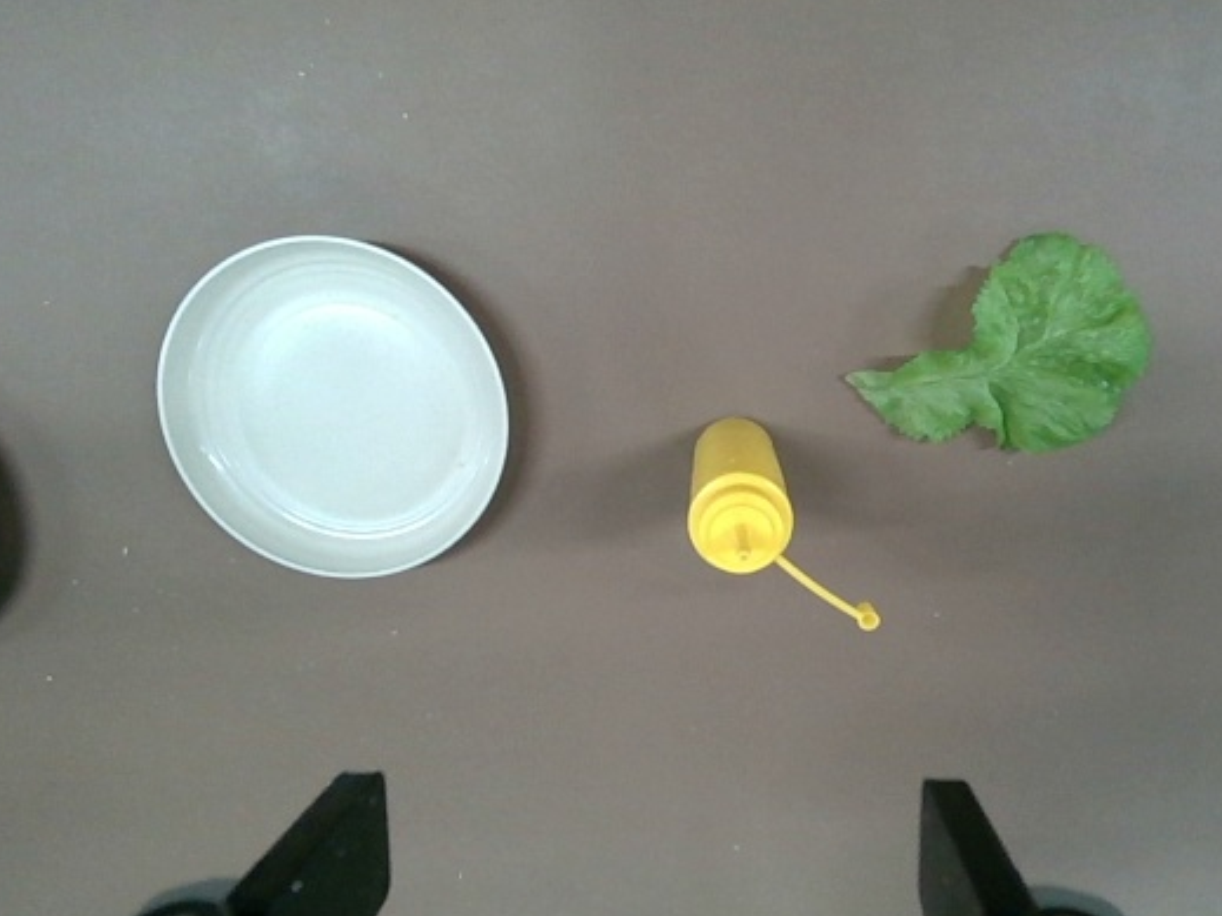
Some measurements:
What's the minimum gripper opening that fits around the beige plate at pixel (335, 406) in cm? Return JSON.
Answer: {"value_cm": 19.8}
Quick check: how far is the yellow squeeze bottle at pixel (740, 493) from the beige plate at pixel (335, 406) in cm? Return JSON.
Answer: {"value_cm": 27.2}
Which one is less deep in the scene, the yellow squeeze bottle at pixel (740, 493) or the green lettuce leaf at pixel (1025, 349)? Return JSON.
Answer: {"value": "yellow squeeze bottle"}
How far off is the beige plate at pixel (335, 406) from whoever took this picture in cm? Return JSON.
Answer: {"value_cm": 53.3}
